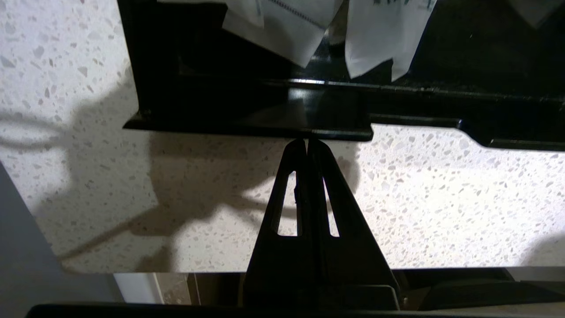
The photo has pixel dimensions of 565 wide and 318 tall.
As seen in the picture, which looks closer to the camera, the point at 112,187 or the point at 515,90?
the point at 515,90

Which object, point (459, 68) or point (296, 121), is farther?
point (459, 68)

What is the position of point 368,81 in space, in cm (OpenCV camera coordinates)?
(4.0, -3.7, 13.4)

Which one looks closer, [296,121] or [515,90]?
[296,121]

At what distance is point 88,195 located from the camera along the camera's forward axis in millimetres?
170

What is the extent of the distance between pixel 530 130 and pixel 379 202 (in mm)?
91

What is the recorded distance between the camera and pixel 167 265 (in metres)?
0.208

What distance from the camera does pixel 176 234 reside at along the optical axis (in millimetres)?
191

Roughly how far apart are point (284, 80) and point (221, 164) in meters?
0.063

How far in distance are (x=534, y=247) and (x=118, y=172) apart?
300 mm

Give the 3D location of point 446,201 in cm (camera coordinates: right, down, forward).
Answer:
(10.8, 2.7, 18.9)

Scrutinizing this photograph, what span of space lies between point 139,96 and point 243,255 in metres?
0.146

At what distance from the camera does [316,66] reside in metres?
0.128

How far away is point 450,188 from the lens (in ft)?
0.601

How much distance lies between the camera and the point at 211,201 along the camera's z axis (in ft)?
0.583

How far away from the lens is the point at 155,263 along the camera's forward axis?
0.206 metres

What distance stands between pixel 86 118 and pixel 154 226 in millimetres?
79

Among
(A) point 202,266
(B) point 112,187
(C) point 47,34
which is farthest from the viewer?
(A) point 202,266

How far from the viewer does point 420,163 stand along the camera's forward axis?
0.172m

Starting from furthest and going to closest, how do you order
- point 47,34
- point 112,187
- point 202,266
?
1. point 202,266
2. point 112,187
3. point 47,34

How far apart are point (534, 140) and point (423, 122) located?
0.128ft

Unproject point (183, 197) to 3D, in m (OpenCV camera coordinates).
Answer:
(-0.062, 0.023, 0.175)

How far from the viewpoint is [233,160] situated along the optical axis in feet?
0.534
